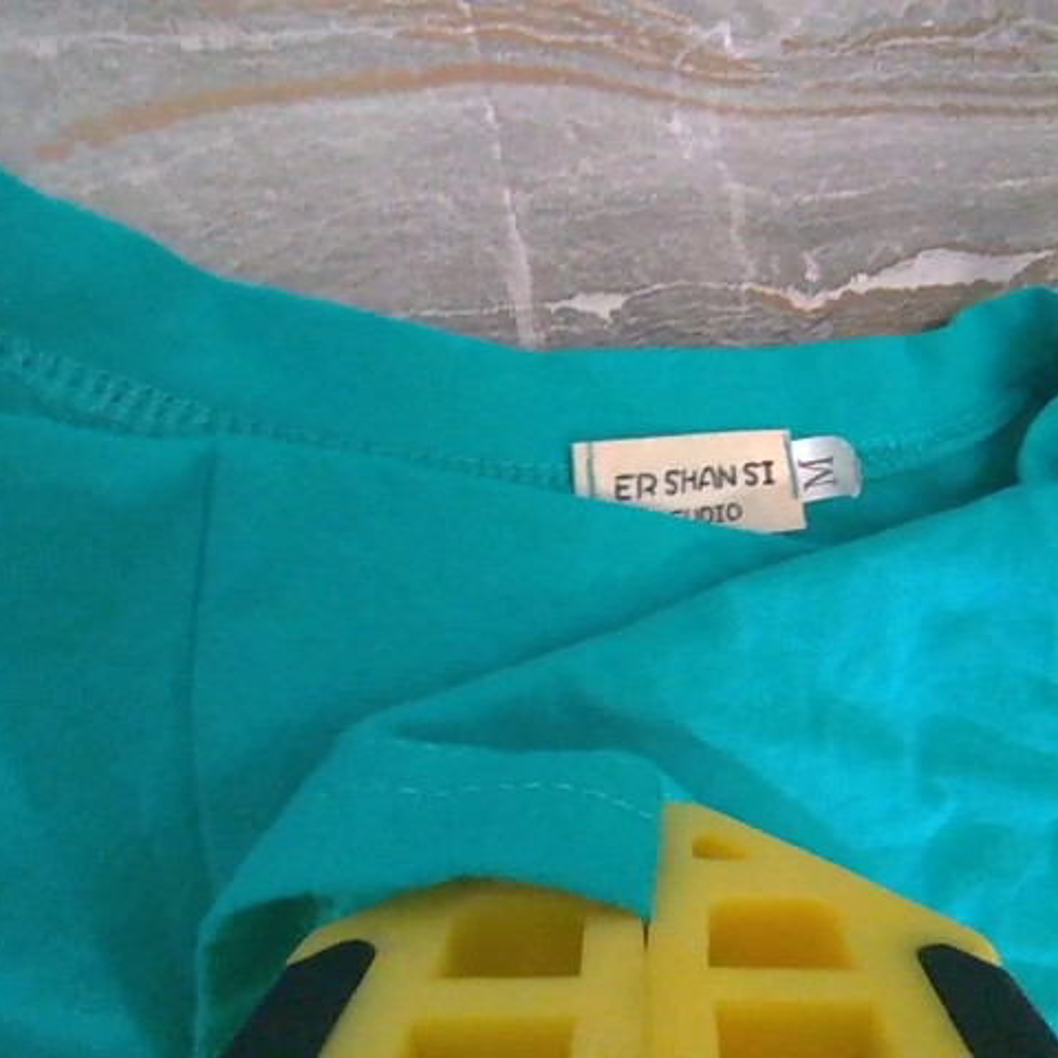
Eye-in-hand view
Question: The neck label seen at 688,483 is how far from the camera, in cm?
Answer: Somewhere near 12.5 cm.

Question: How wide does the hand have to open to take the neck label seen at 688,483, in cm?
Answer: About 1.4 cm.

